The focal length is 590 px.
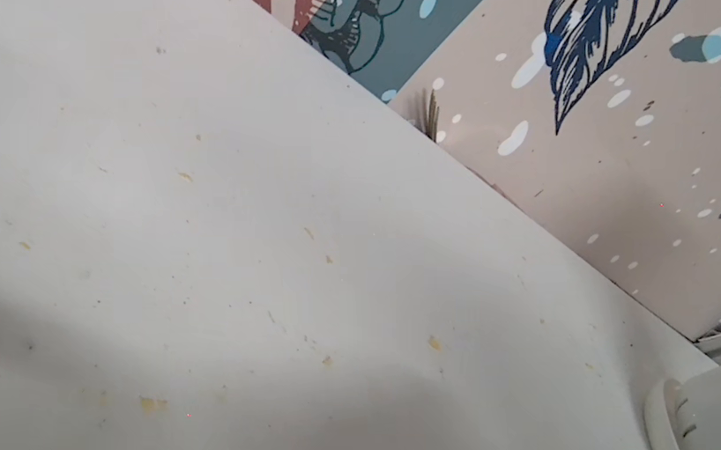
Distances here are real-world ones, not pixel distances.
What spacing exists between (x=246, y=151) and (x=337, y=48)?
170mm

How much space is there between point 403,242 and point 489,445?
0.102 meters

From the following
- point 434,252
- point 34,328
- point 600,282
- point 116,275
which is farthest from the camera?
point 600,282

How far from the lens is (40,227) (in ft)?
0.517

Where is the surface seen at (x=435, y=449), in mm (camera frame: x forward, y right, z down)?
(267, 29, 91)

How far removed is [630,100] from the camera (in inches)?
20.77

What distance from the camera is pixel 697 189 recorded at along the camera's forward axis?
24.85 inches

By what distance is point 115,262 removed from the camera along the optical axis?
0.174m

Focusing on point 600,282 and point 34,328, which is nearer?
point 34,328

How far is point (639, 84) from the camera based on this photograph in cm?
51.8

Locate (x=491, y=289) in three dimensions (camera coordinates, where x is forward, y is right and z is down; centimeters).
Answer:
(39.3, 7.2, 3.8)

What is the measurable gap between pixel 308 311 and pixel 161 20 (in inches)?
5.30

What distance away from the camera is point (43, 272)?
5.98 inches

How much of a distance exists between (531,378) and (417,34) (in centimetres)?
21.2

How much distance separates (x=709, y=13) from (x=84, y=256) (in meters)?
0.455

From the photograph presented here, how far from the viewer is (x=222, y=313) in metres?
0.202

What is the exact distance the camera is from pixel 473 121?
0.489 meters

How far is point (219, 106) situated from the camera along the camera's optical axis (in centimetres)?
25.9

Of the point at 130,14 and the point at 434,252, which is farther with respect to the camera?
the point at 434,252

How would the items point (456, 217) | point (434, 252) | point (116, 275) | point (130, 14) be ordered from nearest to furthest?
point (116, 275) → point (130, 14) → point (434, 252) → point (456, 217)

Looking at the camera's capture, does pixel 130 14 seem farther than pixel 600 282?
No

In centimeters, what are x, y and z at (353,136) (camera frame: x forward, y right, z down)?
(34.6, -0.7, -4.5)

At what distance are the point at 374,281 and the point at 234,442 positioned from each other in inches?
4.94
